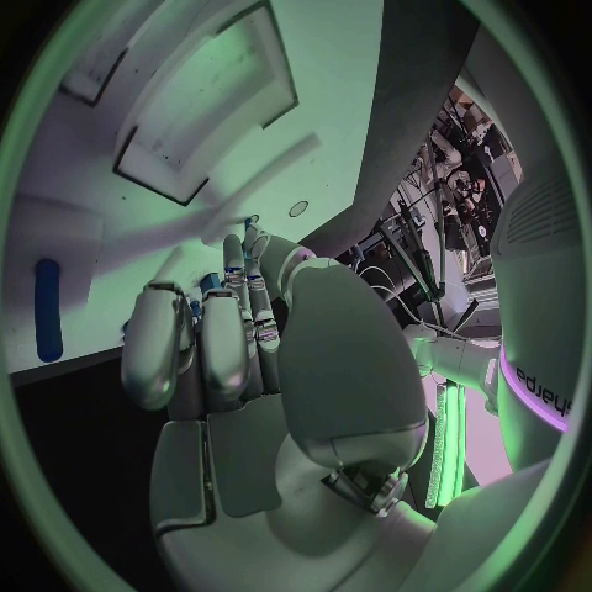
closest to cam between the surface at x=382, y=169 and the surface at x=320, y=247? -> the surface at x=382, y=169
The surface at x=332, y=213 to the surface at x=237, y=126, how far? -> ~20.9 centimeters
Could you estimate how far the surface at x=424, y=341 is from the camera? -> ~38.1 centimeters
